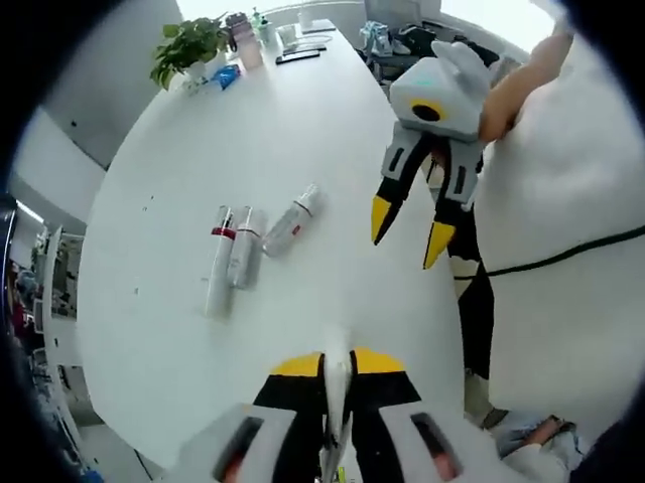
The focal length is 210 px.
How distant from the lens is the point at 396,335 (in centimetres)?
25.2

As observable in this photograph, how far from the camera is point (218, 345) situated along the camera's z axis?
0.265m

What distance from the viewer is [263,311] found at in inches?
10.80

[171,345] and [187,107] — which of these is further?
[187,107]

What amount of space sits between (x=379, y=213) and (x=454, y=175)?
0.082m

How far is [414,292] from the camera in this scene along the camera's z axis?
0.265 m

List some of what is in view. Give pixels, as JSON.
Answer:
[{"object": "potted plant", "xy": [191, 45]}, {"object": "slim white tube", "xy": [336, 374]}]

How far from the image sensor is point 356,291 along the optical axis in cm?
27.2

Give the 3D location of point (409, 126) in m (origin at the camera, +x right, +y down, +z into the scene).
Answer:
(0.073, -0.121, 0.164)

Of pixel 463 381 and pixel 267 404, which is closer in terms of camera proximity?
pixel 267 404

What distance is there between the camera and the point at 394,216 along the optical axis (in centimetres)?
20.9

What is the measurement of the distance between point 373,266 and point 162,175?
531 millimetres

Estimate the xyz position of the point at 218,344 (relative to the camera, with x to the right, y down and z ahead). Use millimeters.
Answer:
(-170, 134, 266)

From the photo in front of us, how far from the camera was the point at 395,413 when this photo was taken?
51mm

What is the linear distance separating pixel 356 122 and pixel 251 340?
42.0 centimetres

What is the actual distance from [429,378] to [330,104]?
535 mm

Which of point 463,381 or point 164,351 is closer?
point 463,381

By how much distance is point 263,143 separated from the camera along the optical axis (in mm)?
359
